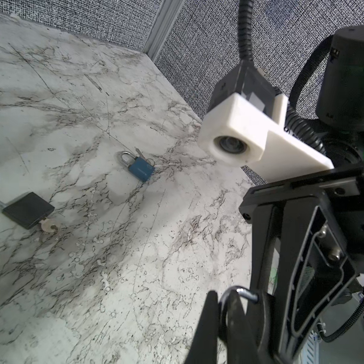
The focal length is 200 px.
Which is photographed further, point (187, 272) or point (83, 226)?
point (187, 272)

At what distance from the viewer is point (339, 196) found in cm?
11.2

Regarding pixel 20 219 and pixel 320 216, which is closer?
pixel 320 216

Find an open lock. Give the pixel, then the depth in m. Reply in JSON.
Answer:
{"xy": [27, 208], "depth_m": 0.259}

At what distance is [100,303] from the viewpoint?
24.5cm

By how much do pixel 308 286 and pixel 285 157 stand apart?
0.079 metres

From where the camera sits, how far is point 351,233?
4.50 inches

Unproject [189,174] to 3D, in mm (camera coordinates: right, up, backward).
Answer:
(21, 13, -468)

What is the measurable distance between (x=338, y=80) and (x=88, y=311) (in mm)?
310

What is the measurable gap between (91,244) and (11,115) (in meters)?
0.200

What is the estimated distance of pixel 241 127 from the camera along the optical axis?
99 mm

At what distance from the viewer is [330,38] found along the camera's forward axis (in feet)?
0.472

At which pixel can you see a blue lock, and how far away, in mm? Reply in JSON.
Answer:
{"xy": [141, 170], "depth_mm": 377}

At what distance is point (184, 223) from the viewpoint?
14.89 inches

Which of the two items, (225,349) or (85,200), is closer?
(225,349)

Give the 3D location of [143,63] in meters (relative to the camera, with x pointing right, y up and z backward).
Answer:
(-0.110, 0.339, -0.664)

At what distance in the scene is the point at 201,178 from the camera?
487 mm

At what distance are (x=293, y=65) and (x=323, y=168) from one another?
1.840 ft

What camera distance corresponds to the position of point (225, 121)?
0.099 m
